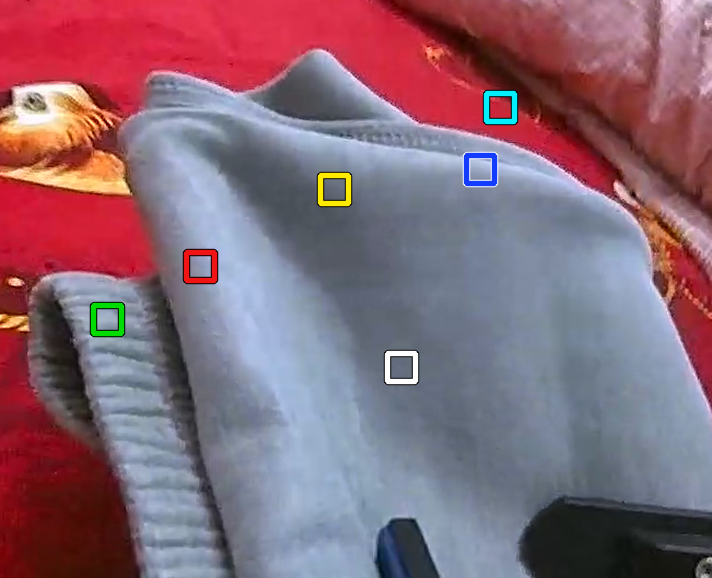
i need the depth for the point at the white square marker 14.2cm
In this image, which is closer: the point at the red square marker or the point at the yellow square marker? the point at the red square marker
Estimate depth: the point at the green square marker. 11.3cm
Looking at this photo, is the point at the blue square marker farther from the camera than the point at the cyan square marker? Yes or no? no
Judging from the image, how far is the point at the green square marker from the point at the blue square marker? 8.8cm
